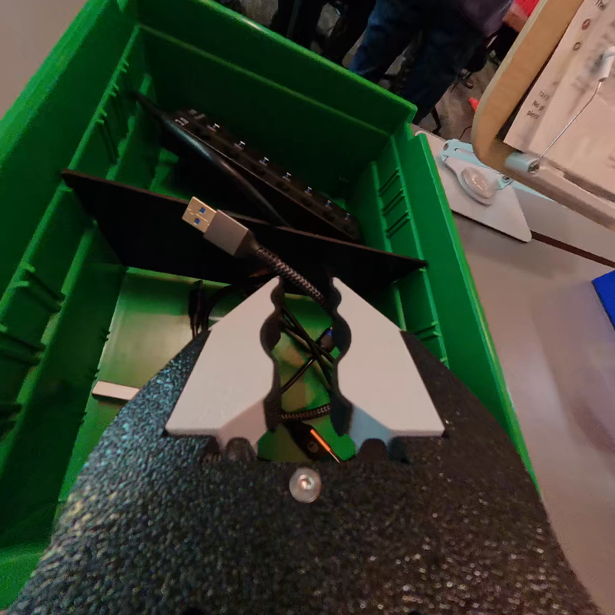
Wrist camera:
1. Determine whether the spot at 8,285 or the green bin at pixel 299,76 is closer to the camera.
The spot at 8,285
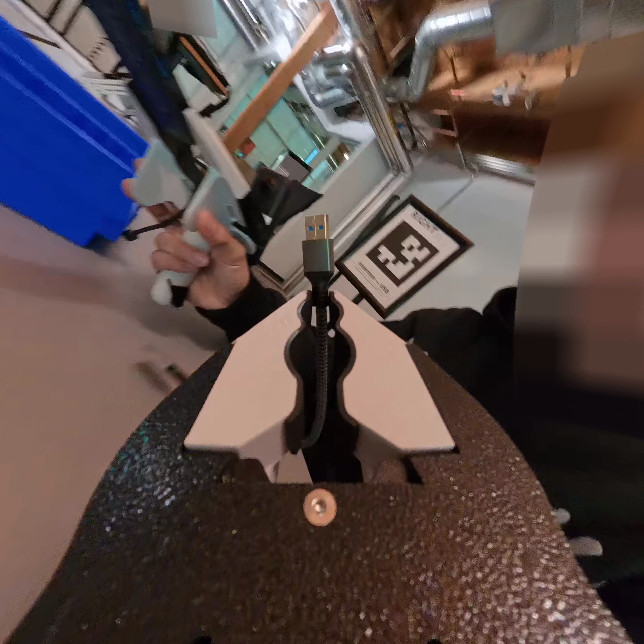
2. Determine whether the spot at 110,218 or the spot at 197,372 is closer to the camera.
The spot at 197,372
